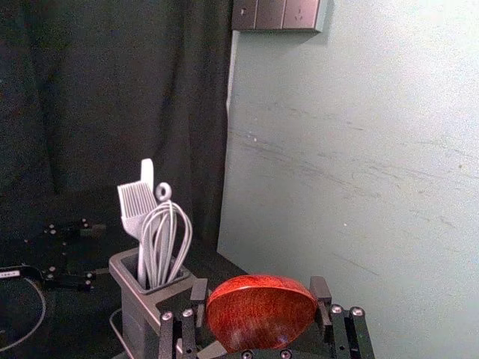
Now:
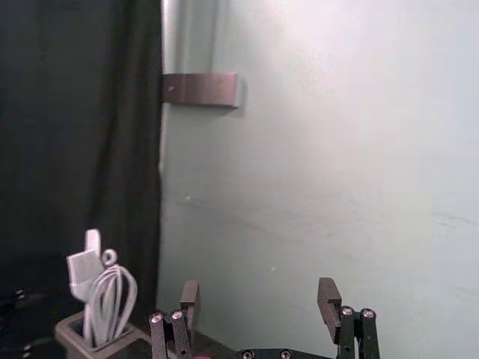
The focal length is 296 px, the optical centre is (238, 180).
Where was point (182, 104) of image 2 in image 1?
[253, 31]
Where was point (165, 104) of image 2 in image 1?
[234, 32]
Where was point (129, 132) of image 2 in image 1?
[195, 63]
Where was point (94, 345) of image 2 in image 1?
[148, 287]
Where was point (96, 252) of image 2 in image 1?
[149, 184]
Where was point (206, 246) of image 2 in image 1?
[270, 192]
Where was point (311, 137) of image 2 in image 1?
[414, 69]
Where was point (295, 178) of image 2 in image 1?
[384, 121]
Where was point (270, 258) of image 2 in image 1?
[342, 211]
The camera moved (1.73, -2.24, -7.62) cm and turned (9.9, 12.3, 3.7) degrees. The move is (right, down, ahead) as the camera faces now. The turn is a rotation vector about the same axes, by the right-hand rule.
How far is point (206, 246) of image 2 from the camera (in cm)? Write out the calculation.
Same point in image 1: (270, 192)
Lens distortion: small
With the camera's turn undone = (270, 192) rotated by (-9.9, -12.3, -3.7) degrees = (209, 244)
Parallax in x = 209 - 206 = 3 px, too small to triangulate
Depth by eye ≈ 94.1 cm
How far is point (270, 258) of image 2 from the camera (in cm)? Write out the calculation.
Same point in image 1: (342, 211)
Lens distortion: small
With the camera's turn undone = (342, 211) rotated by (-9.9, -12.3, -3.7) degrees = (280, 257)
Parallax in x = 280 - 270 = 10 px
Pixels from centre = 280 - 238 = 42 px
Depth = (focal length × move right - pixels from centre × move ahead) / parallax = (296 × 1.73 - 42 × (-7.62)) / 10 = (512.08 - (-320.04)) / 10 = 832.12 / 10 = 83.2 cm
